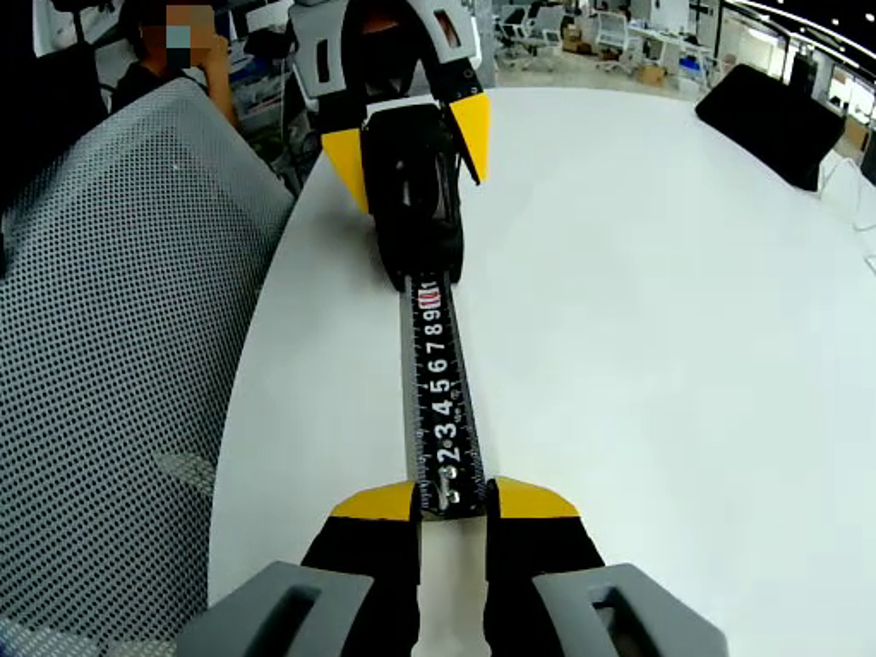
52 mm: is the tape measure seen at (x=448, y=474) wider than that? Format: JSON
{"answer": false}
